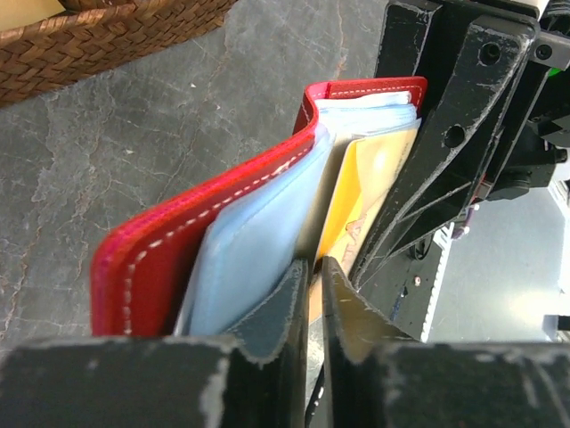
Operator: If the photo were rotated 180 degrees, which side would the card holder at column 144, row 258 end up on, left or right?
Robot: right
Operator: Say someone nudges the wicker basket at column 7, row 66 straight away from the middle of the picture. Would it slide right or left?
Robot: left
Operator: If every pixel's x were replaced by width minus x, which side would the card holder at column 144, row 258 land on, right or left?
Robot: right
